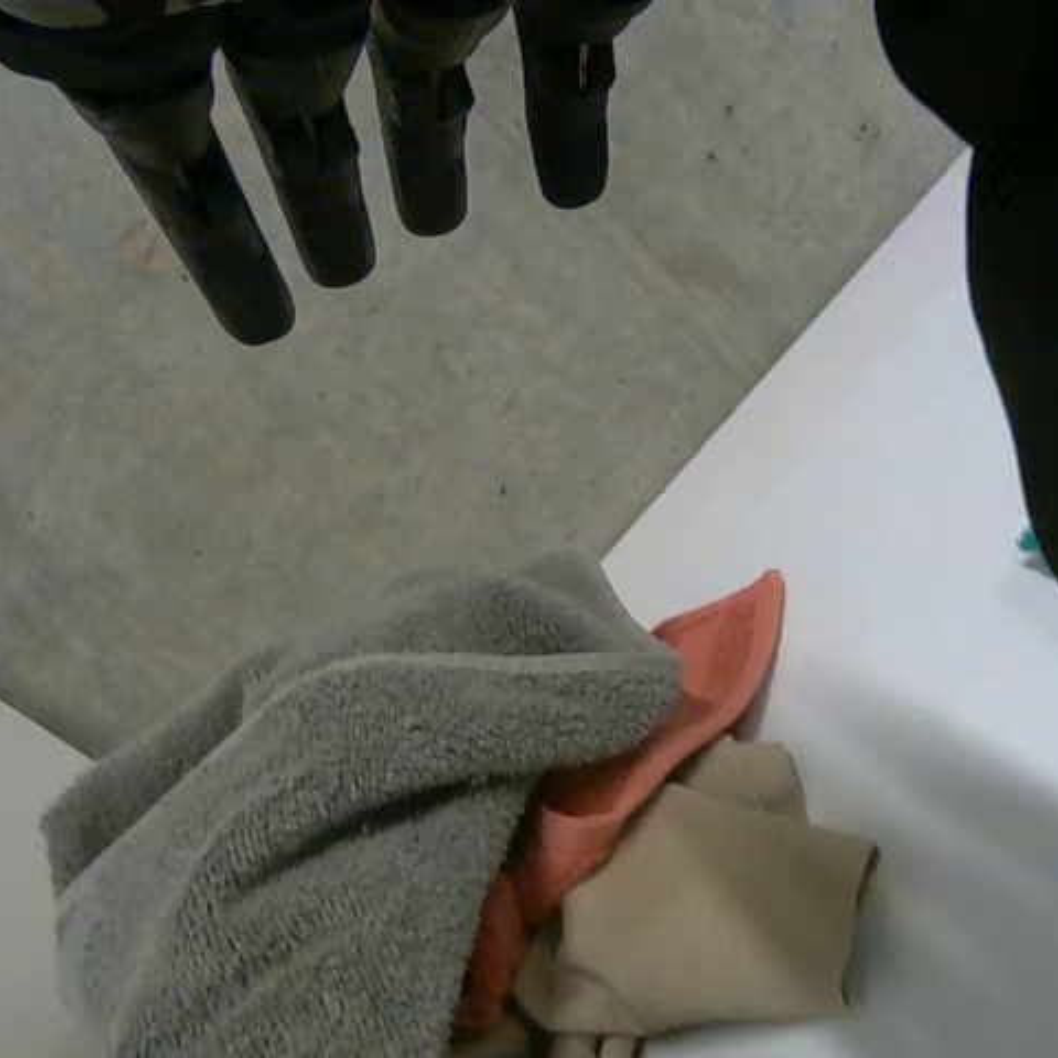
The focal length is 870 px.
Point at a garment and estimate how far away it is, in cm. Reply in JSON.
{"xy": [719, 909], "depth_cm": 27.0}
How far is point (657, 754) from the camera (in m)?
0.329
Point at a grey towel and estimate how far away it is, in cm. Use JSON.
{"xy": [274, 869], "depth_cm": 24.8}
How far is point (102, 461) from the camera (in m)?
0.624
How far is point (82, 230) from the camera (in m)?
0.595
